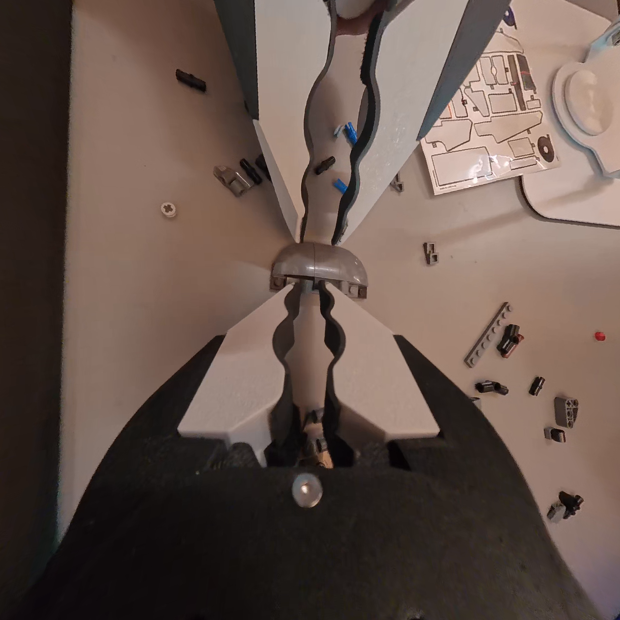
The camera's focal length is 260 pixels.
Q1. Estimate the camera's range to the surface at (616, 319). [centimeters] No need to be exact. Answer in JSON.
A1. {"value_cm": 25}

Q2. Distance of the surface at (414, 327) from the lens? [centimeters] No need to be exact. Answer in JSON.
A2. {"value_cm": 19}

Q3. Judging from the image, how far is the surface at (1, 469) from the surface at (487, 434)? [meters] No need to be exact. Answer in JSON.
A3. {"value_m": 0.18}

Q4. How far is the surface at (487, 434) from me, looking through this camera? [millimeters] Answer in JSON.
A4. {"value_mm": 63}

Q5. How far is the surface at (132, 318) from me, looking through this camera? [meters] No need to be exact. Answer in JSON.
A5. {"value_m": 0.14}

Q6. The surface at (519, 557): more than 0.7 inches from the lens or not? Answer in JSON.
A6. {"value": true}

